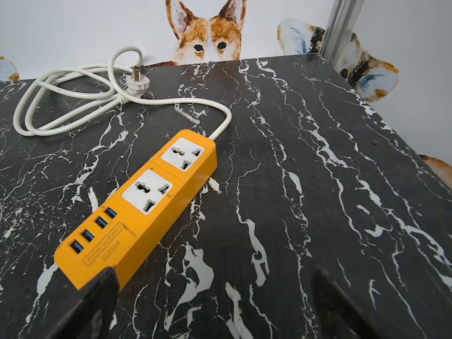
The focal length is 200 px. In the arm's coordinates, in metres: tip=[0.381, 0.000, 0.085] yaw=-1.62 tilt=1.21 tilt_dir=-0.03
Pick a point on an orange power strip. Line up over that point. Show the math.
Orange power strip: at (115, 239)
Spot straight below the gripper: (221, 307)
Offset right in the image: about -0.079 m
Offset up in the image: about 0.035 m
Image right, in the arm's axes = (cos(yaw), sin(yaw)) = (cos(-1.62), sin(-1.62)) = (-0.049, -0.999)
Image up, in the arm's axes = (-sin(yaw), cos(yaw)) = (0.999, -0.049)
Move = offset right * image right + offset up * image up = -0.079 * (-0.049, -0.999) + 0.035 * (0.999, -0.049) = (0.039, 0.077) m
Goal = tip + move = (0.381, 0.000) + (0.039, 0.077) = (0.420, 0.077) m
Distance to move = sqrt(0.039^2 + 0.077^2) = 0.086 m
Lined up before the move (within 0.02 m)? 0.086 >= 0.02, so no
